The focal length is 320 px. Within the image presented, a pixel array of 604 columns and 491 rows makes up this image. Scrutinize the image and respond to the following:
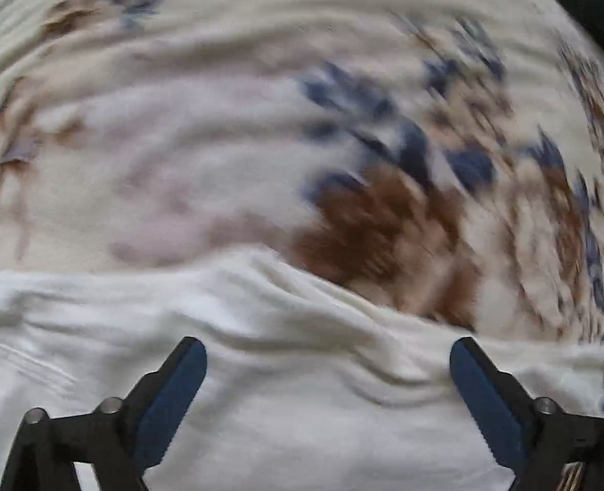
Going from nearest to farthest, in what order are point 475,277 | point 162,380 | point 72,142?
point 162,380 → point 72,142 → point 475,277

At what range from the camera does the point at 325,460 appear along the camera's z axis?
0.158m

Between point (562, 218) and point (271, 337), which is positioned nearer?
point (271, 337)

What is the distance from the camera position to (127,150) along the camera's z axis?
16.4 centimetres

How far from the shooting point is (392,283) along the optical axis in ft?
0.620

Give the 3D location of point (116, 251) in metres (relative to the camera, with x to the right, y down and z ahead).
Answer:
(-0.107, 0.003, 0.157)

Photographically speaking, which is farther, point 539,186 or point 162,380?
point 539,186

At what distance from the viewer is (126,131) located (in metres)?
0.164

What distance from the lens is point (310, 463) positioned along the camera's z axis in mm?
157

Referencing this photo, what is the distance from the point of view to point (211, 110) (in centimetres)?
17.6

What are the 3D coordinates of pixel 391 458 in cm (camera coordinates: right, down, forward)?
(5.5, 13.9, 16.4)

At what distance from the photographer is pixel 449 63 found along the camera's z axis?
215 millimetres

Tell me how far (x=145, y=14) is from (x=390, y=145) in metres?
0.214

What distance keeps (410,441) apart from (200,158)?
22.2cm

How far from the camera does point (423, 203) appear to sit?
7.79 inches

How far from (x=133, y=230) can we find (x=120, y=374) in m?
0.082

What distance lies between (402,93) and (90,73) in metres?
0.229

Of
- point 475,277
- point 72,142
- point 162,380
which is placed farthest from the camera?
point 475,277

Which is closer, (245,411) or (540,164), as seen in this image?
(245,411)

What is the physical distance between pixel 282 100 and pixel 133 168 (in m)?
0.101

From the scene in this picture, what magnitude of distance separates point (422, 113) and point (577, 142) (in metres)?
0.226

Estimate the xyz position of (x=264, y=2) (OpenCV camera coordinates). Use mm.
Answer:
(-33, -186, 186)

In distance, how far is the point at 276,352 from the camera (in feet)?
0.543
